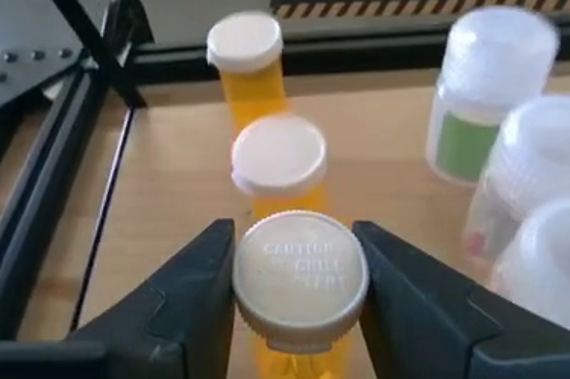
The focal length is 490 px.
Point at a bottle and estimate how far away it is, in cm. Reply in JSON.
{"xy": [504, 38], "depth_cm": 15.5}
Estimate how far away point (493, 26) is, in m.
0.158
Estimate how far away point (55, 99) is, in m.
0.302
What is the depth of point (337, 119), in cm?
22.7
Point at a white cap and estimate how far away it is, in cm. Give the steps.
Pixel: (300, 278)
Edge pixels: (300, 211), (300, 352)
Apparent size = 352 − 211 = 141 px
Real size ≈ 2.6 cm
Depth = focal length × real size / apparent size = 490 × 2.6 / 141 = 9.0 cm
